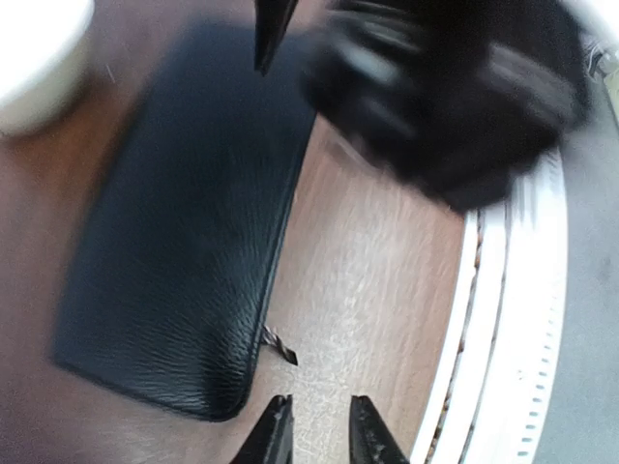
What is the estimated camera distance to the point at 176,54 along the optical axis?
0.193 m

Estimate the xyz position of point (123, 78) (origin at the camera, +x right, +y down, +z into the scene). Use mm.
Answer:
(-137, -115, 181)

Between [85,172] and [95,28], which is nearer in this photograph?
[85,172]

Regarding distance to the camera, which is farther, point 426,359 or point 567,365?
point 567,365

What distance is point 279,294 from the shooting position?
0.579 feet

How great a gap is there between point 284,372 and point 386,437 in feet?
0.353

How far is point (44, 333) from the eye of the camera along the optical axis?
134 millimetres

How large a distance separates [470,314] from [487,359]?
0.122ft

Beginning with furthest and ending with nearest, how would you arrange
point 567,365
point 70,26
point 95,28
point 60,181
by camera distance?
point 567,365, point 95,28, point 60,181, point 70,26

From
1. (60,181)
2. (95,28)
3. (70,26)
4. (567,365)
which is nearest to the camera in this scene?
(70,26)

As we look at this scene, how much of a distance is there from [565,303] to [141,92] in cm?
38.2

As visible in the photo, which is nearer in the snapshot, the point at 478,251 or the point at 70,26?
the point at 70,26

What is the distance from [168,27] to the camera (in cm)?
20.1

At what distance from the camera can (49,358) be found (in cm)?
13.1

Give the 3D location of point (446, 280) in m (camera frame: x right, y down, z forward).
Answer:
(0.087, 0.026, 0.208)

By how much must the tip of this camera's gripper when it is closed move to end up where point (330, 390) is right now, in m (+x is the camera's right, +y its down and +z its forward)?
(0.006, 0.030, 0.077)

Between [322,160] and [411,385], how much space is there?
0.500ft

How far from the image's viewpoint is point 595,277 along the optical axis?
0.258 m

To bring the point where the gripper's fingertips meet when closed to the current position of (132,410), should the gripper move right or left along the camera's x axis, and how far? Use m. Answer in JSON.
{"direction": "left", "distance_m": 0.100}

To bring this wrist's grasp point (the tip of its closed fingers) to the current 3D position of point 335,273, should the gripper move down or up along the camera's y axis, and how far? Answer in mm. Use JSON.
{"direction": "up", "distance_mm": 35}

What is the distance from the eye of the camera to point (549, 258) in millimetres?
240

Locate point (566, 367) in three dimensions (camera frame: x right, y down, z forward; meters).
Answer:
(0.222, 0.113, 0.218)

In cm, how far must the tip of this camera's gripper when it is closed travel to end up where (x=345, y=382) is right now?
8.6

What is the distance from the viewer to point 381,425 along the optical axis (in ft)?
0.236

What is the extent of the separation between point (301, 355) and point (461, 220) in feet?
0.487

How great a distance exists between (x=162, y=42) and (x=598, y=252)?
466 mm

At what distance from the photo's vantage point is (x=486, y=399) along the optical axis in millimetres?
193
